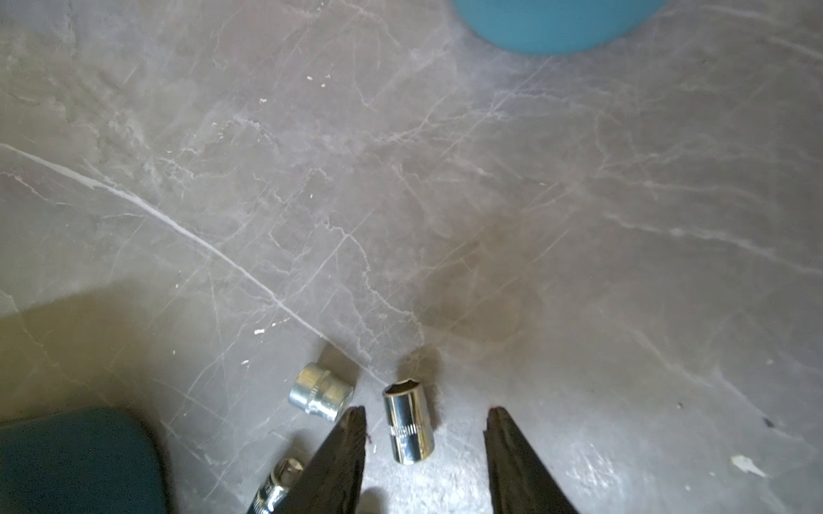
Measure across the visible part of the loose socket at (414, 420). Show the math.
Real size ≈ 1.8 cm
Endpoints: (388, 425), (430, 418)
Apparent size = √((430 − 388)² + (425 − 418)²) = 43 px
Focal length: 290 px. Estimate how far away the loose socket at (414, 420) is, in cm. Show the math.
Depth = focal length × real size / apparent size = 290 × 1.8 / 43 = 12.1 cm
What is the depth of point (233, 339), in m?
0.154
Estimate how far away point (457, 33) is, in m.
0.133
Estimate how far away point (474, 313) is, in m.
0.126
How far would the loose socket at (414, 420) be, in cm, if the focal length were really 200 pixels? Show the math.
Depth = focal length × real size / apparent size = 200 × 1.8 / 43 = 8.4 cm
